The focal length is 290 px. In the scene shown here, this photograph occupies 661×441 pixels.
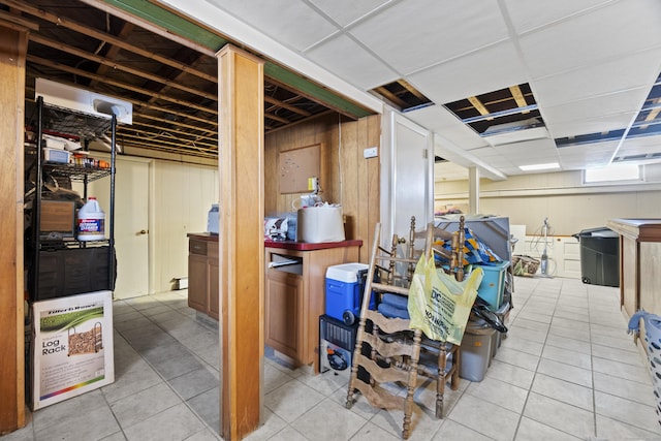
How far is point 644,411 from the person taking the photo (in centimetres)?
189

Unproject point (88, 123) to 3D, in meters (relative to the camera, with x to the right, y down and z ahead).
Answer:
(-1.97, -0.79, 2.39)

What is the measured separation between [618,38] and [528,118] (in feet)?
6.01

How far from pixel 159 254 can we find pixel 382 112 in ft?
14.0

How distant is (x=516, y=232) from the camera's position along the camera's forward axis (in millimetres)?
6996

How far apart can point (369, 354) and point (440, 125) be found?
2.71 m

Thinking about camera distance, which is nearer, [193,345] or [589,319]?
[193,345]

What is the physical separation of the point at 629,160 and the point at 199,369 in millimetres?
8248

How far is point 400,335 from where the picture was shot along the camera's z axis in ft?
6.63

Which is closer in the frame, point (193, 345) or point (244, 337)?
point (244, 337)

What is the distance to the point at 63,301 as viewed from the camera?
198 centimetres

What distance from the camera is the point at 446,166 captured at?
6.36m

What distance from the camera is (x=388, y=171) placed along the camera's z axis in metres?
2.83

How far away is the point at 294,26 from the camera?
68.7 inches

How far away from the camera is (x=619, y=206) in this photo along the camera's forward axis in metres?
6.43

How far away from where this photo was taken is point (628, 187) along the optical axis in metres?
6.16

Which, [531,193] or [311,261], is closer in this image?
[311,261]

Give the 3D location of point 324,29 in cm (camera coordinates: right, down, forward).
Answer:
(-3, -115, 177)

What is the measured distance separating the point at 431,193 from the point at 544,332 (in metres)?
1.96

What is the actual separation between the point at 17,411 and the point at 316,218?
7.09ft

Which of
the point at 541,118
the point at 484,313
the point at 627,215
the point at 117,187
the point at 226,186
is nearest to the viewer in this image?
the point at 226,186

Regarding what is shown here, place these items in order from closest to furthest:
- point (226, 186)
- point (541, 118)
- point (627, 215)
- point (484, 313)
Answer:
point (226, 186)
point (484, 313)
point (541, 118)
point (627, 215)

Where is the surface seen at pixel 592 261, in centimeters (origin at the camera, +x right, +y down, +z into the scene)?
(499, 79, 560)
